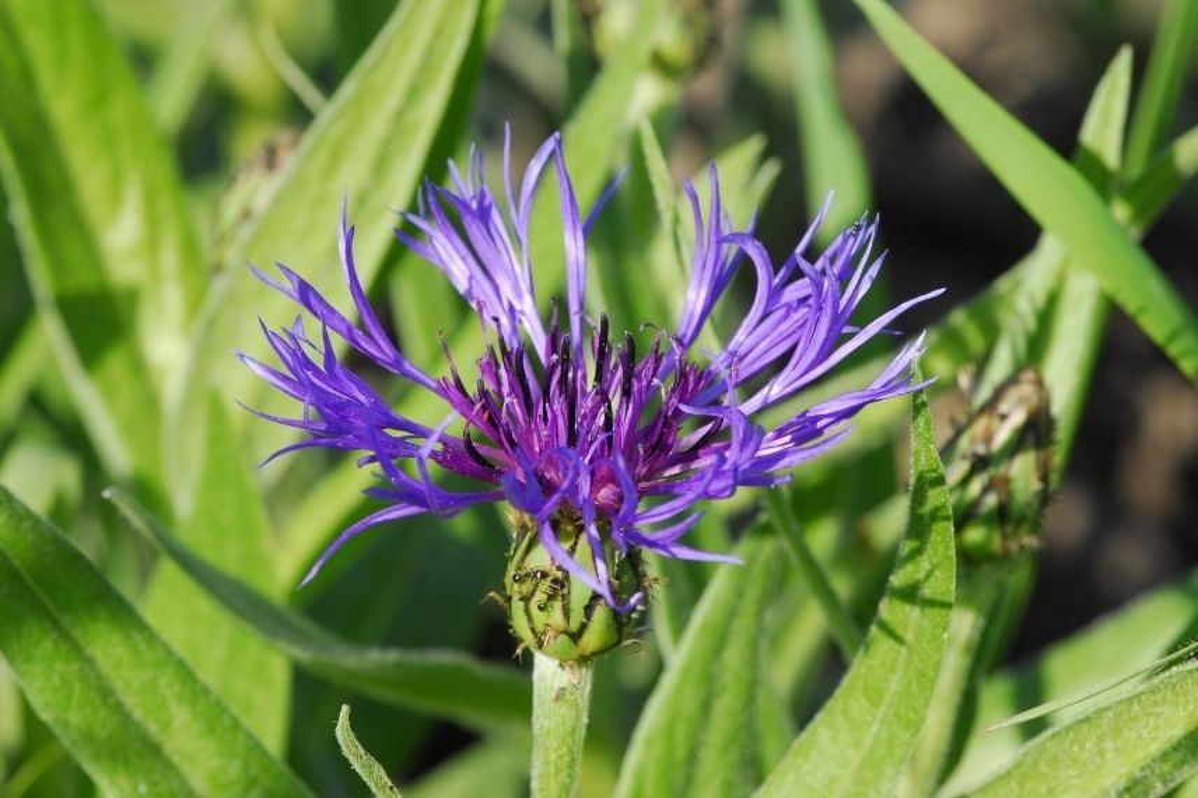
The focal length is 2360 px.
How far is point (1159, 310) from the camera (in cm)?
21.3
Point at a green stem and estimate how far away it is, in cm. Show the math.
Position in the image: (813, 574)
Opposite edges: (769, 490), (855, 654)
Span in the image = sqrt((855 - 769)^2 + (654 - 490)^2) = 185 px
Physical span: about 1.7 cm
Distance = focal length * physical span / span in the image = 2360 * 1.7 / 185 = 21.7 cm
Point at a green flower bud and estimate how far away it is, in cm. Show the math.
Position in the image: (1002, 471)
Opposite edges: (983, 560), (1023, 368)
Span in the image = sqrt((1023 - 983)^2 + (560 - 368)^2) = 196 px
Physical span: about 1.7 cm
Distance = focal length * physical span / span in the image = 2360 * 1.7 / 196 = 20.5 cm
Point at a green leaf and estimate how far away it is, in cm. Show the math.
Position in the image: (346, 661)
Opposite edges: (107, 493), (526, 720)
Span in the image = sqrt((526 - 107)^2 + (720 - 493)^2) = 477 px
Physical span: about 4.6 cm
Distance = focal length * physical span / span in the image = 2360 * 4.6 / 477 = 22.8 cm
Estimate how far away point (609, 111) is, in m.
0.232
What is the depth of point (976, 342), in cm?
25.4
